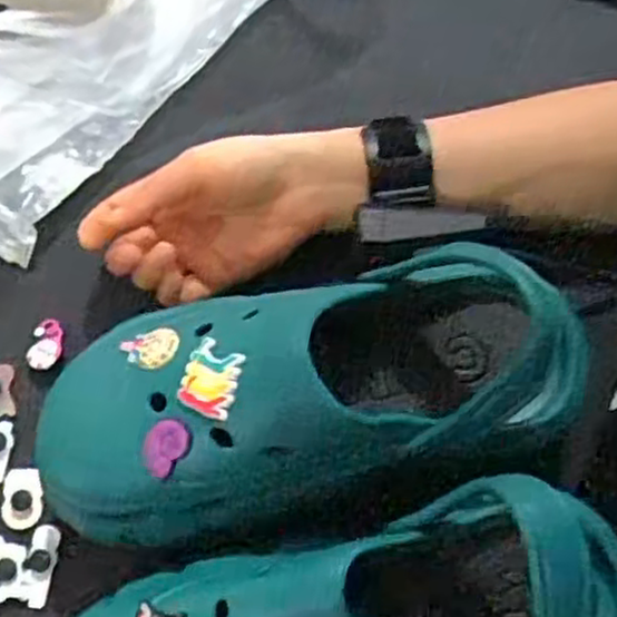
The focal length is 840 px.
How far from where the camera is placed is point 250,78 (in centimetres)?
54.8

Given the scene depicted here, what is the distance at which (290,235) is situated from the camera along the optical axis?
466 mm

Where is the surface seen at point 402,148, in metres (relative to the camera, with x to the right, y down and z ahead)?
(0.051, -0.087, 0.462)

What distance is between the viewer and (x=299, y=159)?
1.494 feet

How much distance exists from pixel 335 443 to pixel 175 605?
0.315 feet

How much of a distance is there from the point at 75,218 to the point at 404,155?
0.640ft

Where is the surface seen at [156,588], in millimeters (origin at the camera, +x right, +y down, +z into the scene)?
(-66, 122, 360)

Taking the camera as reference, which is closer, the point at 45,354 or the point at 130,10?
the point at 45,354

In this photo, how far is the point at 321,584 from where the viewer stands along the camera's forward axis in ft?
1.105

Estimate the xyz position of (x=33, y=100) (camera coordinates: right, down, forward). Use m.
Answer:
(-0.158, -0.119, 0.477)

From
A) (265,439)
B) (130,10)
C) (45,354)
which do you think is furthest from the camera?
(130,10)

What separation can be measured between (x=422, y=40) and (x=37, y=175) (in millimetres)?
269

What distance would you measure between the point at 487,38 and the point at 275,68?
145 millimetres

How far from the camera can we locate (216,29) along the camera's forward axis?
0.527m

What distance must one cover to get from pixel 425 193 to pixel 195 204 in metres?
0.125

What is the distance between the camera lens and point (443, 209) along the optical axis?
1.482 feet

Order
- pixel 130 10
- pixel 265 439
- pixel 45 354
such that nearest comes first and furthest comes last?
pixel 265 439 < pixel 45 354 < pixel 130 10

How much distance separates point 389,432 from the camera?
370 millimetres

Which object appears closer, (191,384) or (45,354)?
(191,384)

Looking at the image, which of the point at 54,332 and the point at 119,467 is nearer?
the point at 119,467

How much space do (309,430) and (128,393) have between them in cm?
8.5

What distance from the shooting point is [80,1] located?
0.519 metres

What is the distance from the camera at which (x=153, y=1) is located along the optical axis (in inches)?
21.06
